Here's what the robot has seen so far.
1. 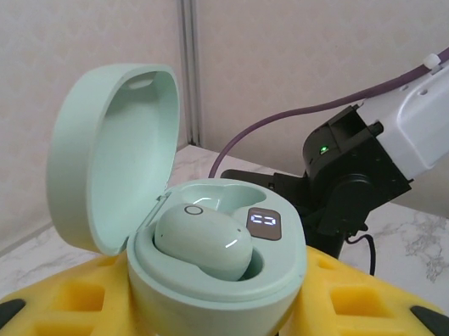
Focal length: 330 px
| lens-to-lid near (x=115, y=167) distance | 84 millimetres |
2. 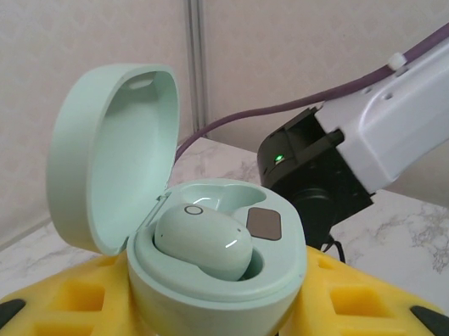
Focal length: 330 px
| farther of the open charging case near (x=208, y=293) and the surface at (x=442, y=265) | the surface at (x=442, y=265) |
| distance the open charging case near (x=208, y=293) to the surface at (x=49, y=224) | 639 millimetres |
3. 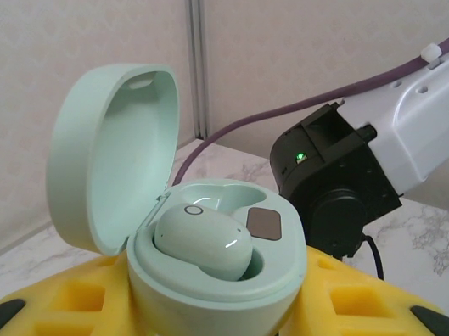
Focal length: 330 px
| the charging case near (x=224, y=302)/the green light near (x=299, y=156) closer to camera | the charging case |
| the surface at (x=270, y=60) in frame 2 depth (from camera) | 772 millimetres |
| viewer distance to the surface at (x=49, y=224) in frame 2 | 602 millimetres |
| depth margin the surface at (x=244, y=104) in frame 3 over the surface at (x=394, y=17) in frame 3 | 266 millimetres |
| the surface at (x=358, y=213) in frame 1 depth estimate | 254 millimetres |
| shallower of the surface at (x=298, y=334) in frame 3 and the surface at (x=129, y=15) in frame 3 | the surface at (x=298, y=334) in frame 3 |
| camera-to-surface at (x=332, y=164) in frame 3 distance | 195 millimetres |
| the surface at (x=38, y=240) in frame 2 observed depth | 566 millimetres |
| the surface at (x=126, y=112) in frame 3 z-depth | 85 millimetres |
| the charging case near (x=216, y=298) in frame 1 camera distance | 57 millimetres |
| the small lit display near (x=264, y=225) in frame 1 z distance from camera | 82 millimetres |
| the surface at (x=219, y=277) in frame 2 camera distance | 65 millimetres |
